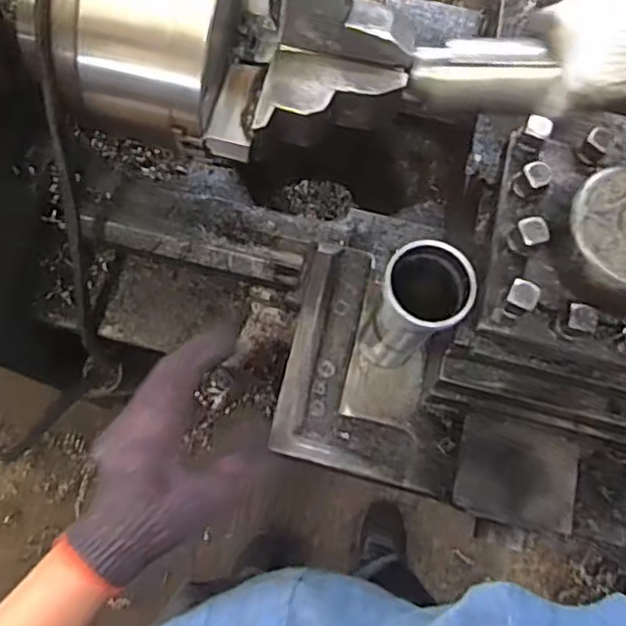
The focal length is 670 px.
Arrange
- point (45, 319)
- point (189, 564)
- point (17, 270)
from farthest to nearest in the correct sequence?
point (189, 564) → point (45, 319) → point (17, 270)

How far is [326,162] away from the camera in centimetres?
95.3

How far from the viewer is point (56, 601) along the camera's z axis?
1.396 ft

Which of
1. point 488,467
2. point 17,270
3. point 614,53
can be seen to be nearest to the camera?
point 614,53

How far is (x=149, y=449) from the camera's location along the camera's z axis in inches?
17.11

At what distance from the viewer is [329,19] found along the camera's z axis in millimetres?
491

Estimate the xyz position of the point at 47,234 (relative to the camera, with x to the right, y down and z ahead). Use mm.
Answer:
(-278, -82, 682)

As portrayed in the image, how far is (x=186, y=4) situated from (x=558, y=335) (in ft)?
1.11

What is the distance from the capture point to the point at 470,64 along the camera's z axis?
20.34 inches

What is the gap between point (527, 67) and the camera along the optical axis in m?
0.50

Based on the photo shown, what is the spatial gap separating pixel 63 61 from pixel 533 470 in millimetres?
489

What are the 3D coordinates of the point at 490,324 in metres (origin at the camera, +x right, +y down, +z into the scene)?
(0.117, 0.007, 0.455)

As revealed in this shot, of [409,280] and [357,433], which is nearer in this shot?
[409,280]

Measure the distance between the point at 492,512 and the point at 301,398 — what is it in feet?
0.59

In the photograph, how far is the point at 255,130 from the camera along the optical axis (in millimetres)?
502

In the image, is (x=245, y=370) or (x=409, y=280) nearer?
(x=409, y=280)

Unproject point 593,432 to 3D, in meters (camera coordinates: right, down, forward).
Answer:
(0.228, 0.096, 0.573)

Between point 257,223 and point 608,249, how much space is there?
34.8 centimetres

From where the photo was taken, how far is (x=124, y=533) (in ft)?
1.42

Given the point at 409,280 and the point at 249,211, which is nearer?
the point at 409,280

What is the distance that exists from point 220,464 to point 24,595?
14.5 centimetres

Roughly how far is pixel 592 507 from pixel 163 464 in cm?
36.3

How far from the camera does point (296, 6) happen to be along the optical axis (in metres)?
0.48
